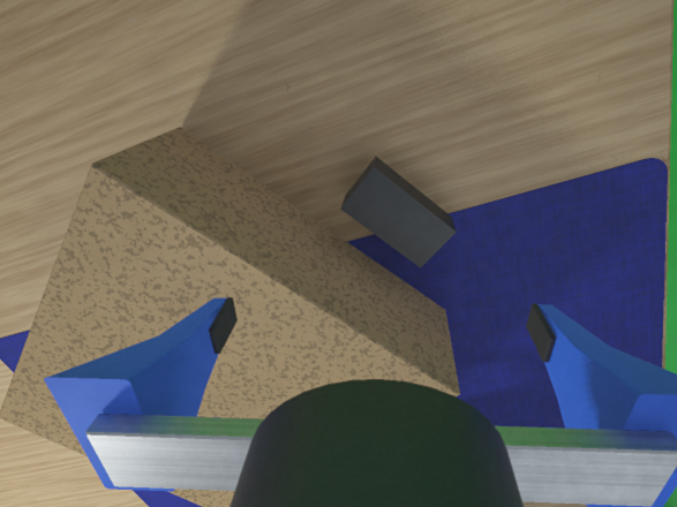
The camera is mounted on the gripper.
Q1. Where does the block at (398, 213) sit laterally compared with the fingertips? Roughly is fine. Spell it out.
A1. right by one centimetre

Q2. In the photo, does the point at (651, 144) appear to the left of the hand?
A2. no

Q3. Does the hand have to go higher or lower in its camera image to point at the point at (40, 445)?
A3. down

